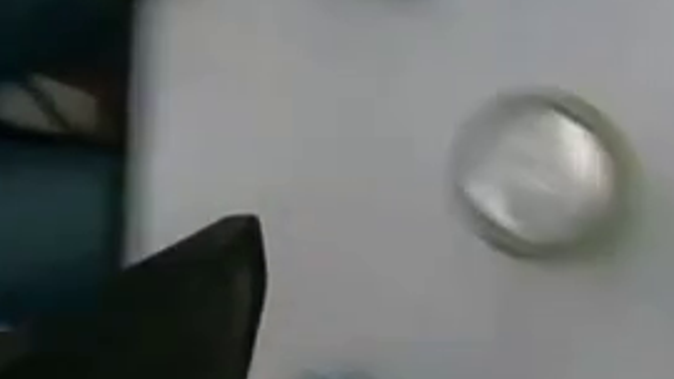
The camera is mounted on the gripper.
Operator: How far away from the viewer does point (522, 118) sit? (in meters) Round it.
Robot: It's roughly 0.29 m from the lens.
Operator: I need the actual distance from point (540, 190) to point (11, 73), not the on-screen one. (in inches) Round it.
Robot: About 15 in.
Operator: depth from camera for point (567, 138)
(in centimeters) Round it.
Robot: The camera is 28 cm from point (567, 138).
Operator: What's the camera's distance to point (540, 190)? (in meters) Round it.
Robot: It's roughly 0.29 m from the lens.
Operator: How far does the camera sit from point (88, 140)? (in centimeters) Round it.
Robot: 52 cm, roughly.
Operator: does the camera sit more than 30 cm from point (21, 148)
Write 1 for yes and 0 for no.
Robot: 1
